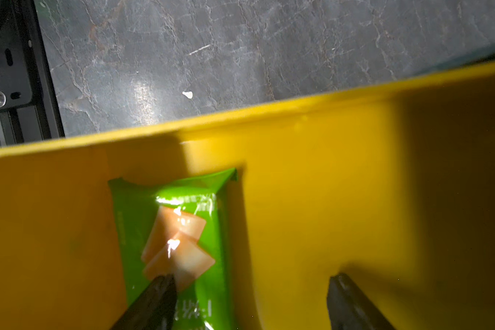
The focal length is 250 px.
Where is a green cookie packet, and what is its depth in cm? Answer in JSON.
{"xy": [171, 218], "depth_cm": 9.5}
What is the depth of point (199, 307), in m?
0.096
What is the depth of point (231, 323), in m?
0.099
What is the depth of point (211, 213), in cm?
9.3
